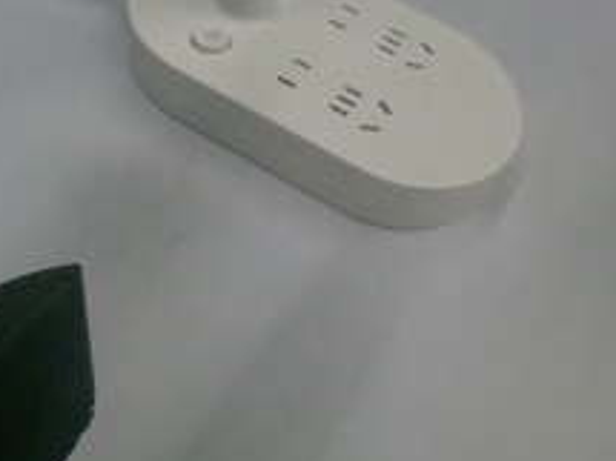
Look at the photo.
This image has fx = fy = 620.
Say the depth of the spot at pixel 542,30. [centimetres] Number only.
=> 34.5
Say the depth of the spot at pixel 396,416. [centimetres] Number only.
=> 21.8
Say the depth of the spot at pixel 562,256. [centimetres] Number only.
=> 26.5
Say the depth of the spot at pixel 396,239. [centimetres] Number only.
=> 25.7
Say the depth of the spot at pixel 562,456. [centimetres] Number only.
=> 22.0
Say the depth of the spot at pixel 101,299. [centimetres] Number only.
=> 22.4
